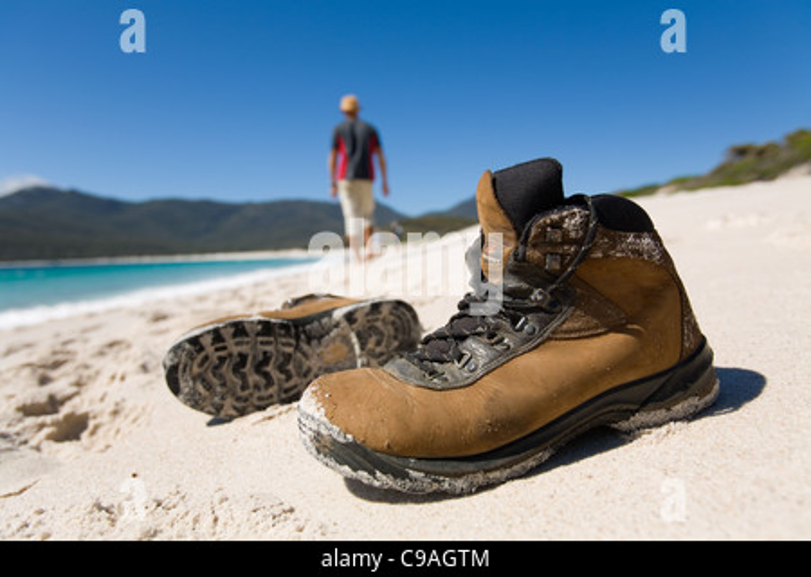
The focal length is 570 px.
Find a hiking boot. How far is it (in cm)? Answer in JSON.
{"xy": [523, 350], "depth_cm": 43.5}
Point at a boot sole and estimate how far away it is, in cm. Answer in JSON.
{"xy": [527, 449], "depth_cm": 41.0}
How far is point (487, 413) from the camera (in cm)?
40.2
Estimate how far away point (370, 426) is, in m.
0.39
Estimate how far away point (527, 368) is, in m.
0.42
